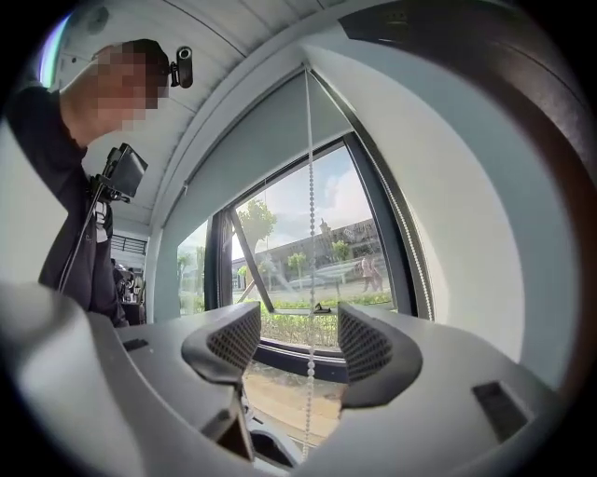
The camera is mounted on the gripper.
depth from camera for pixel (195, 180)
1228 millimetres
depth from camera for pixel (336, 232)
627 millimetres
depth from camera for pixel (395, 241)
287 millimetres
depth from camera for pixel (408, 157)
168 millimetres
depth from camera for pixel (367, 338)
66 millimetres
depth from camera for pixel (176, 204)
1615 millimetres
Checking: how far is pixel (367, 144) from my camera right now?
339 millimetres
